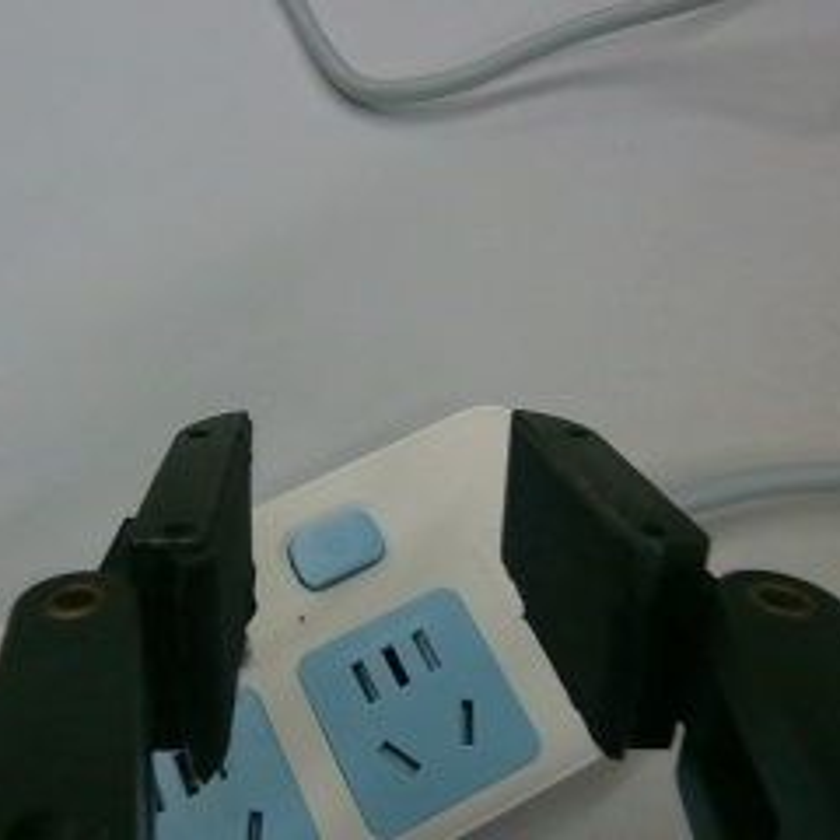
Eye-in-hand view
> 2.8cm of clearance, enough for the blue switch seen at 337,544?
Yes
> Check the length of the blue switch seen at 337,544. A rough figure will do.
2cm
> What's the camera's distance to the blue switch seen at 337,544? A rough figure will do.
15cm
